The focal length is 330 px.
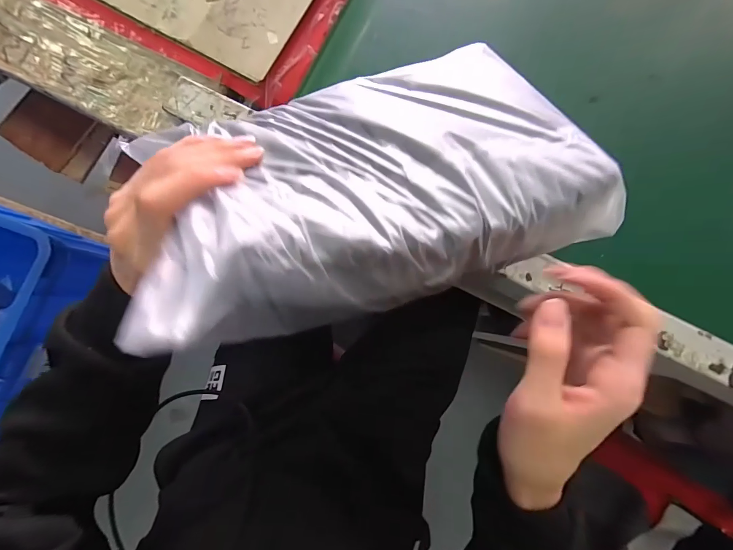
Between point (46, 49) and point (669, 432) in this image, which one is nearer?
point (46, 49)

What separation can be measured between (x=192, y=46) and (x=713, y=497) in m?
1.104

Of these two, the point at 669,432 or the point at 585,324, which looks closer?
the point at 585,324

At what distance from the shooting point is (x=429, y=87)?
9.85 inches

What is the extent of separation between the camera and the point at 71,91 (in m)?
0.383

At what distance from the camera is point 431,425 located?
435mm

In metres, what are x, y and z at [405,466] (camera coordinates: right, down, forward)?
(0.048, 0.237, 0.414)

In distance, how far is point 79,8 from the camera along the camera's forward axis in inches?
15.19

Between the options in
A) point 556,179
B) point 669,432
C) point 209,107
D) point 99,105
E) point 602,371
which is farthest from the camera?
point 669,432

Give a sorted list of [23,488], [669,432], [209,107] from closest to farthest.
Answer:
[23,488] < [209,107] < [669,432]

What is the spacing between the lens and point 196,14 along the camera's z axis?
0.385 m

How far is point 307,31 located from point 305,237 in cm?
37.2

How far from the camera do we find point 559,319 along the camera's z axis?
0.188 m

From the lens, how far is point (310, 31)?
0.409 meters

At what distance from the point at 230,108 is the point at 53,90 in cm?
23.7

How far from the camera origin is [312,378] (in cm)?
43.2

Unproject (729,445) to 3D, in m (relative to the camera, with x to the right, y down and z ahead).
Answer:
(0.791, 0.372, 0.729)

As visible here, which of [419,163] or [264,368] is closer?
[419,163]

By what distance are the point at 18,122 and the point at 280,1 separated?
0.509m

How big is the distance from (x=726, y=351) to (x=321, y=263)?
0.417 metres

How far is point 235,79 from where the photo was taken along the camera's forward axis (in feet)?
1.290

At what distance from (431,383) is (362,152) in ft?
1.070

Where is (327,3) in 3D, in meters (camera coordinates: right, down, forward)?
(-0.048, -0.338, 0.416)
